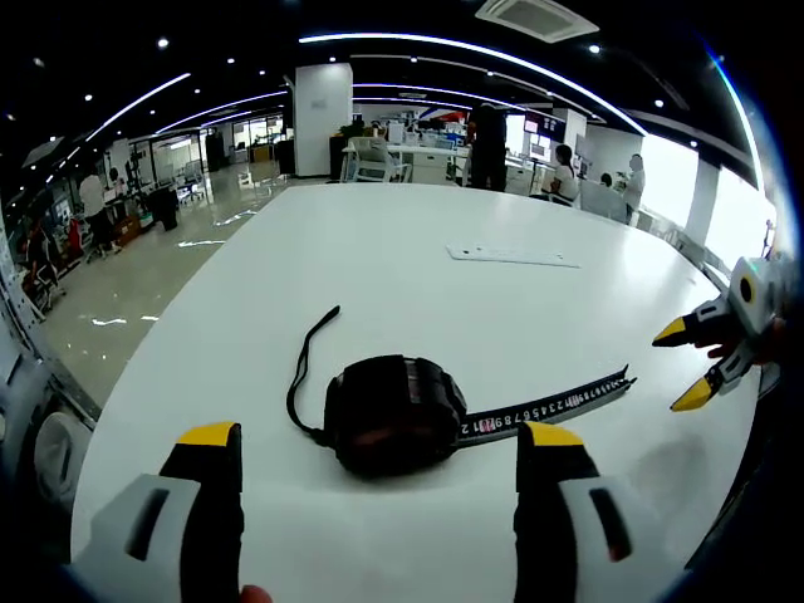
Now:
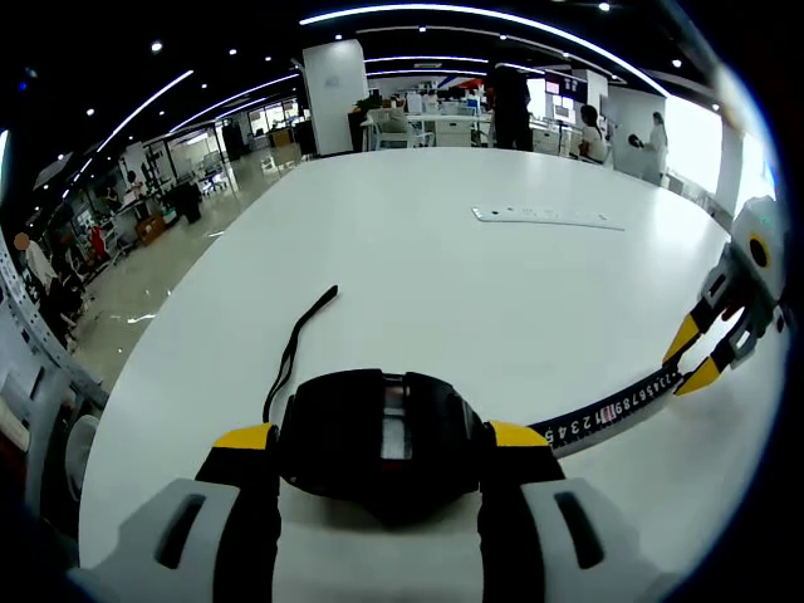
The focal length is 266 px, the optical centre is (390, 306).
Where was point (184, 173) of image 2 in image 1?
[164, 178]
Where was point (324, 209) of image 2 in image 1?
[318, 236]
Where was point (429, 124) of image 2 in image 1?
[407, 156]
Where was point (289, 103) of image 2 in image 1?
[273, 119]
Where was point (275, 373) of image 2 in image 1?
[293, 373]
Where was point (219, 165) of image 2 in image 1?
[198, 174]
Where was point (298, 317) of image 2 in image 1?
[307, 329]
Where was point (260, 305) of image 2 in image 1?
[270, 317]
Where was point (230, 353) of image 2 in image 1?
[245, 356]
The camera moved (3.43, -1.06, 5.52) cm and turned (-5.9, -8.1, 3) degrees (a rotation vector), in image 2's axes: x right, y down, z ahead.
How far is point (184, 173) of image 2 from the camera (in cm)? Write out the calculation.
Same point in image 1: (164, 178)
Lens distortion: too large to triangulate
Estimated depth: about 340.5 cm
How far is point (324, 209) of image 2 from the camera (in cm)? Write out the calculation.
Same point in image 1: (318, 236)
Lens distortion: small
With the camera's turn undone = (318, 236) rotated by (5.9, 8.1, -3) degrees = (351, 211)
Disparity in x = 351 - 324 = 27 px
Pixels from centre = 351 - 390 = -39 px
Depth = (focal length * move right - pixels from centre * move ahead) / disparity = (266 * 3.43 - (-39) * 5.52) / 27 = (912.38 - (-215.28)) / 27 = 1127.66 / 27 = 41.8 cm
